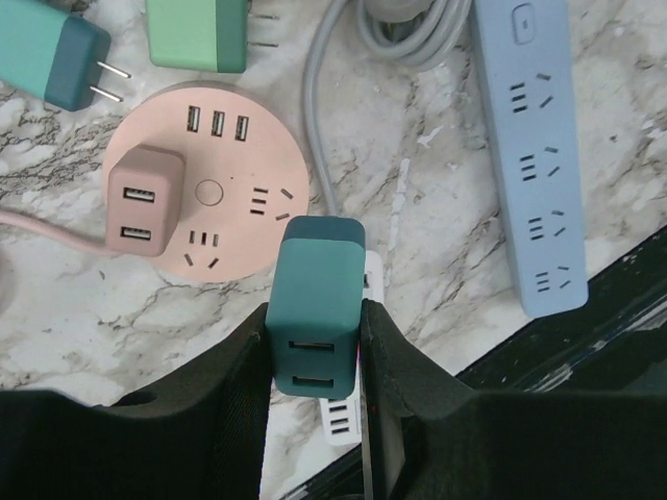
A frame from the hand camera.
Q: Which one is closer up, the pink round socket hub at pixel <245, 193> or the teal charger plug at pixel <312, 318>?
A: Looks like the teal charger plug.
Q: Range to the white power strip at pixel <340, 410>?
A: Somewhere near 322 mm.
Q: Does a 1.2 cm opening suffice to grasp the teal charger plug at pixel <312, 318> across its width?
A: nope
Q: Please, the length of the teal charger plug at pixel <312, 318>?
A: That's around 56 mm.
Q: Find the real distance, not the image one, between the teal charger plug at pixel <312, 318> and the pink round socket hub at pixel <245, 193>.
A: The distance is about 141 mm.
